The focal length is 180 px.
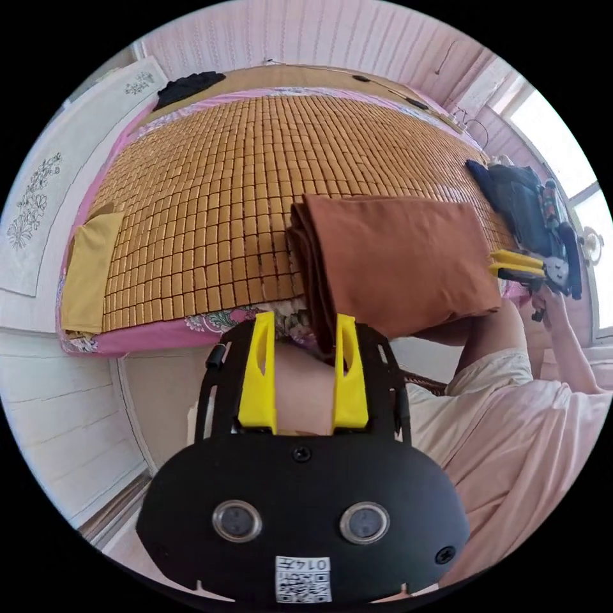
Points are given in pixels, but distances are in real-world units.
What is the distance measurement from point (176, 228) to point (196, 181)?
0.139 m

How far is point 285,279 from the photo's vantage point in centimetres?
30.5

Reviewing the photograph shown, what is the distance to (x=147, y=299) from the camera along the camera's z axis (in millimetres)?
274

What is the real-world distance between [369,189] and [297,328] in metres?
0.366

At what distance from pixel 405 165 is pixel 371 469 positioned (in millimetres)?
680

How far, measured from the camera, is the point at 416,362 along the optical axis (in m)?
0.922

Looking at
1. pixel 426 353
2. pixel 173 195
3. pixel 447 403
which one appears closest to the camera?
pixel 447 403

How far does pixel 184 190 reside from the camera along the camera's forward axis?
0.306m

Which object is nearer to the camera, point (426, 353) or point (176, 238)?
point (176, 238)

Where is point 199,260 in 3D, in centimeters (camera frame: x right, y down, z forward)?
(-20.4, -9.9, 29.4)

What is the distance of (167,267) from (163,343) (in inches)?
6.22

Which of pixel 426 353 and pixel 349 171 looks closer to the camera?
pixel 349 171

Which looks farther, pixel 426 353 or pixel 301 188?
pixel 426 353

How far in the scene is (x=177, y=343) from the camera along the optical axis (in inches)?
12.20

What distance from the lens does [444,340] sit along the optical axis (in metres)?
0.601

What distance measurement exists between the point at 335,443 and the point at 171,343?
39.1 centimetres

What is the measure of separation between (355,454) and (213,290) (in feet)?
1.035

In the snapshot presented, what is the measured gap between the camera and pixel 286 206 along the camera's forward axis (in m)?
0.325

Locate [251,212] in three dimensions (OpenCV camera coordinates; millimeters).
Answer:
(-112, -197, 314)

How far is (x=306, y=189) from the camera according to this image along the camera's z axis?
0.334 meters

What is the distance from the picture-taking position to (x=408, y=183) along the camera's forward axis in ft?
1.235

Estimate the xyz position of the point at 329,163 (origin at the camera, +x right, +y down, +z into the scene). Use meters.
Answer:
(0.055, -0.376, 0.357)

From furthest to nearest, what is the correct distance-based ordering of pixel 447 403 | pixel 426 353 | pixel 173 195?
pixel 426 353
pixel 173 195
pixel 447 403
